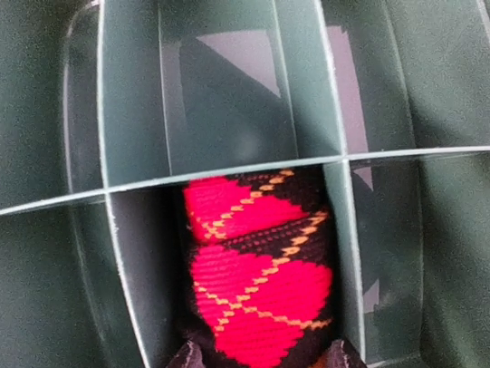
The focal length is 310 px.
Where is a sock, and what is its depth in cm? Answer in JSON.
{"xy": [261, 271], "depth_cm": 8.0}
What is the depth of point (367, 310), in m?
0.143
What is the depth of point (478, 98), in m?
0.088
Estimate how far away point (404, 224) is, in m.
0.140
